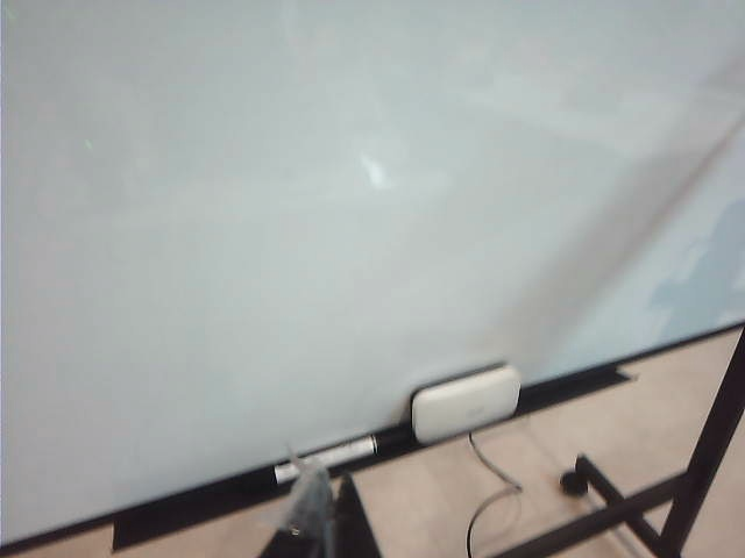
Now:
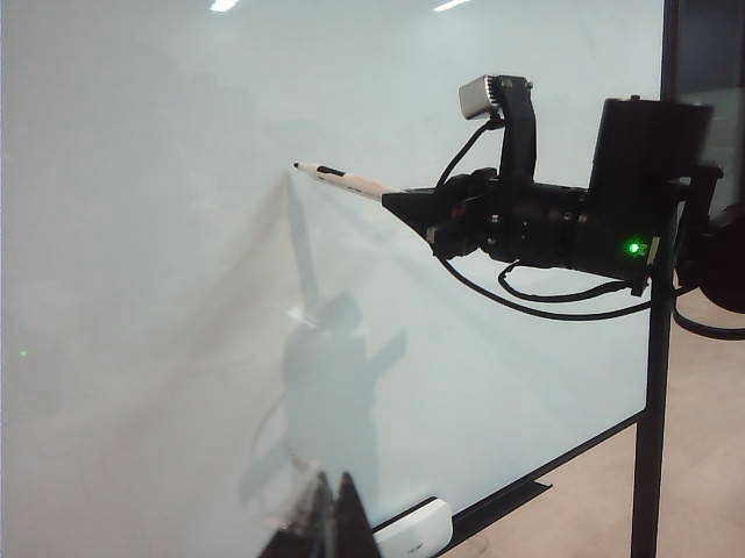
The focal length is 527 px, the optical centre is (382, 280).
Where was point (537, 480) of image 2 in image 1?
[618, 370]
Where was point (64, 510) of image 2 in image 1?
[101, 297]
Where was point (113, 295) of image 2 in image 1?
[163, 39]
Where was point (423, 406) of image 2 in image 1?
[515, 262]
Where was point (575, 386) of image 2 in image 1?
[694, 275]
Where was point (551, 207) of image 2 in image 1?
moved
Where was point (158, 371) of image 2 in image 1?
[215, 154]
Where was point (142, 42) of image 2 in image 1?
out of view
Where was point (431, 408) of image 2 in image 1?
[523, 267]
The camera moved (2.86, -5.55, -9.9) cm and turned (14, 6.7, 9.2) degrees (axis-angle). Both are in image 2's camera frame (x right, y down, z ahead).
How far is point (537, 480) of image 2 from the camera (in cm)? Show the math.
Same point in image 1: (618, 370)
Lens distortion: small
Without the rotation = (618, 370) rotated by (-14, -6.7, -9.2) degrees = (582, 467)
Shift in x = 582 - 537 = 45 px
Pixels from centre = 582 - 382 = 200 px
Depth = (focal length × move right - pixels from centre × move ahead) / shift = (527 × 2.86 - 200 × (-9.9)) / 45 = (1507.22 - (-1980)) / 45 = 3487.22 / 45 = 77.5 cm
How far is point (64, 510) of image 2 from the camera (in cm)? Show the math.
Same point in image 1: (101, 297)
Lens distortion: small
Without the rotation = (101, 297) rotated by (-14, -6.7, -9.2) degrees = (17, 493)
Shift in x = 17 - 64 = -47 px
Pixels from centre = 17 - 382 = -365 px
Depth = (focal length × move right - pixels from centre × move ahead) / shift = (527 × 2.86 - (-365) × (-9.9)) / (-47) = (1507.22 - 3613.5) / (-47) = -2106.28 / (-47) = 44.8 cm
